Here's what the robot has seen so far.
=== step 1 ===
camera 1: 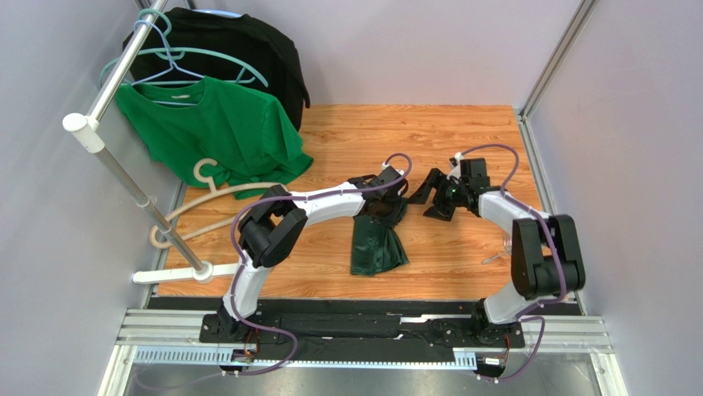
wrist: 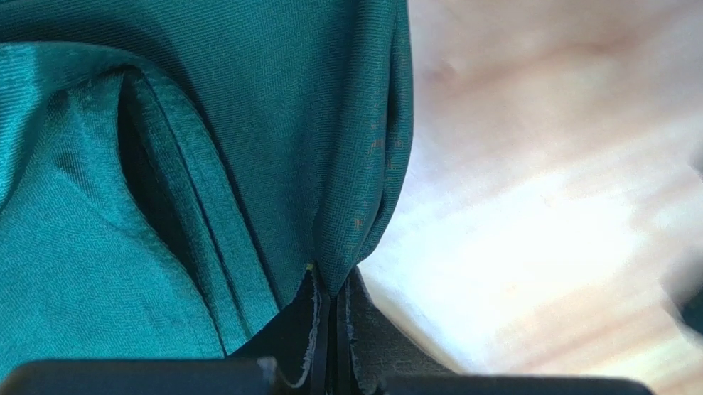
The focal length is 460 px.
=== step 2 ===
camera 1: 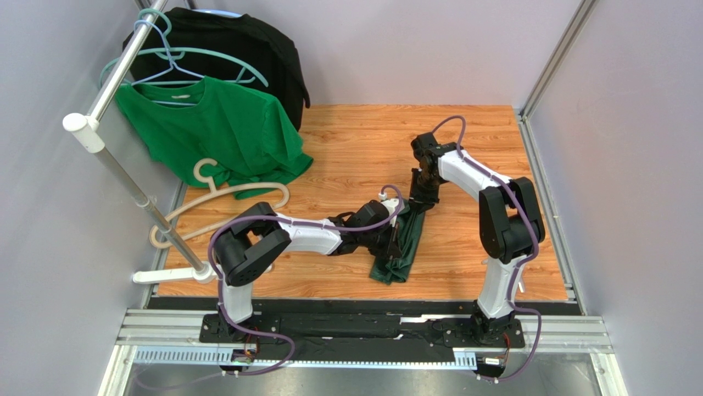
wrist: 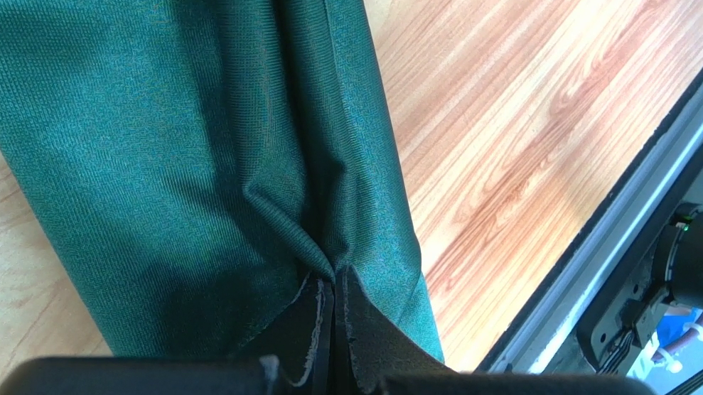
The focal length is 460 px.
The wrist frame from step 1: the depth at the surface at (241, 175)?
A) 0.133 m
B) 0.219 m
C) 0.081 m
A)
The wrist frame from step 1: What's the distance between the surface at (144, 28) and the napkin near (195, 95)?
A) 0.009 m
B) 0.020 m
B)
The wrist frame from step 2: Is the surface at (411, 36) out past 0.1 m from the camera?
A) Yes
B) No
A)
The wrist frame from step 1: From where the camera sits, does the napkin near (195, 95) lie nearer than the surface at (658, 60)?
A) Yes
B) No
A)
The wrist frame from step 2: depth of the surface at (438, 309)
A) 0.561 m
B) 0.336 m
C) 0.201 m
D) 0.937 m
C)
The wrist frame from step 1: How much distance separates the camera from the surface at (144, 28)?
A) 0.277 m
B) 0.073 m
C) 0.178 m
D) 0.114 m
D)
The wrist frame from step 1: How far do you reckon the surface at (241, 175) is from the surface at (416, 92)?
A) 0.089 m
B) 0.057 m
B)
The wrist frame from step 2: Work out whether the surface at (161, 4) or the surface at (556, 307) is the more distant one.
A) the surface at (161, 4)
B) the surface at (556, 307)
B)
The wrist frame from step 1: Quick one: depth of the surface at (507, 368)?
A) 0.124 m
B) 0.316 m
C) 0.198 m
C)
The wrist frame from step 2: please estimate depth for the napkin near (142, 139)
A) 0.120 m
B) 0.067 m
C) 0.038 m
A)
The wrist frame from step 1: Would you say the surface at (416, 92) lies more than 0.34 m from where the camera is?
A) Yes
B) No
B)
